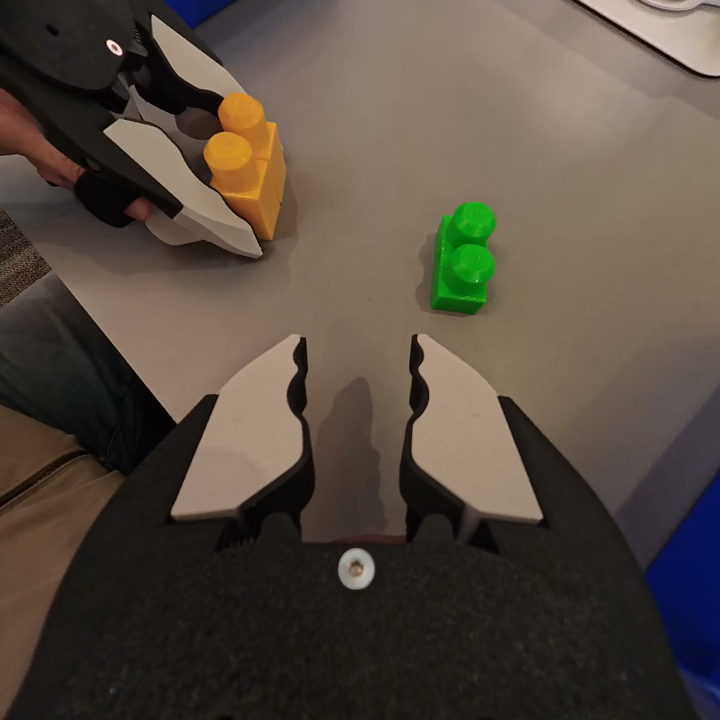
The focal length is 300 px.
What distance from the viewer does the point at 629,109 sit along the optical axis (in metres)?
0.272

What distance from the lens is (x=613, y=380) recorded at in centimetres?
20.0

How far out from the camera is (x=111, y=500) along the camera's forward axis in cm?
6.3

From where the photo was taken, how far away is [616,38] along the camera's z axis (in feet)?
0.981

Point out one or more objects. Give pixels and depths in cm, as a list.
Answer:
- grey tabletop [389, 156]: 24.7 cm

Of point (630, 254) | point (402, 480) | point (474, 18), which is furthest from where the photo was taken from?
point (474, 18)

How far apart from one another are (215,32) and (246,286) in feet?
0.875

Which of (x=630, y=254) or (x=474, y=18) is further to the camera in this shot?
(x=474, y=18)

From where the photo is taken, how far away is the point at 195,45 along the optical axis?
17.9 cm

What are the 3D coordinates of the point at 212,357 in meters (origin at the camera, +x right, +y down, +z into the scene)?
(-0.095, -0.002, 0.194)

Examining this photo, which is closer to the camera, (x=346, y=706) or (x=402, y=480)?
(x=346, y=706)

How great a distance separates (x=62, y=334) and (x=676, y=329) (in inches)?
23.31

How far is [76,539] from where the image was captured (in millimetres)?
211

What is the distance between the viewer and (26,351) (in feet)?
1.124

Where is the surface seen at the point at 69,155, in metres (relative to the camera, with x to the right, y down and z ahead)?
(-0.132, -0.093, 0.138)

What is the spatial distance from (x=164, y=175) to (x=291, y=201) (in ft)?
0.301

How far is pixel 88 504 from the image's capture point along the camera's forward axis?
233mm

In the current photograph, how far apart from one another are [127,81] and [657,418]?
388 millimetres
